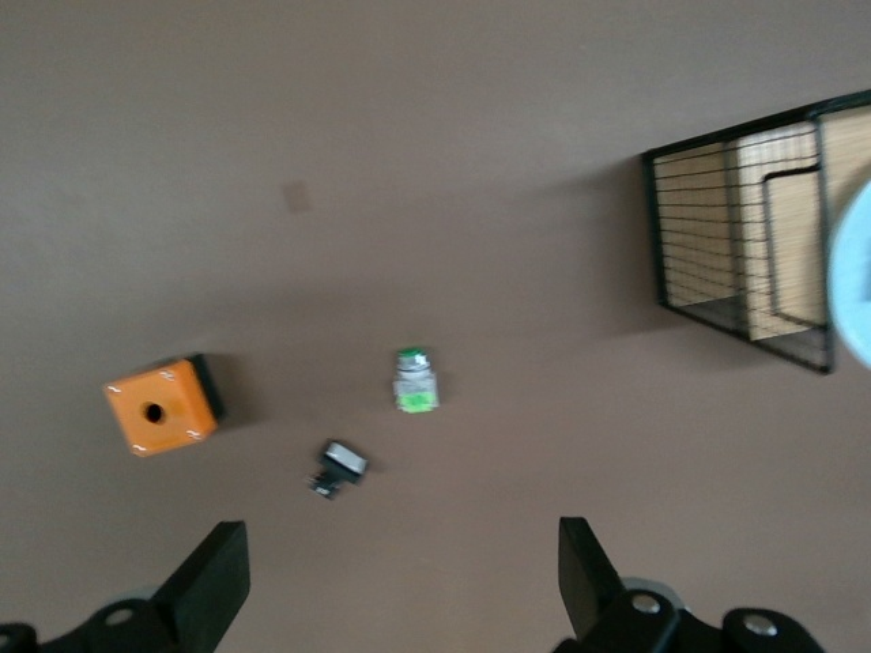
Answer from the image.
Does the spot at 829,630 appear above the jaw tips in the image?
No.
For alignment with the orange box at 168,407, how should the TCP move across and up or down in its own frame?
Go 253 mm to the left and 41 mm down.
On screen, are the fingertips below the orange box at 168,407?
Yes.
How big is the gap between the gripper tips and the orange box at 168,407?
Around 427 mm, I'd say.
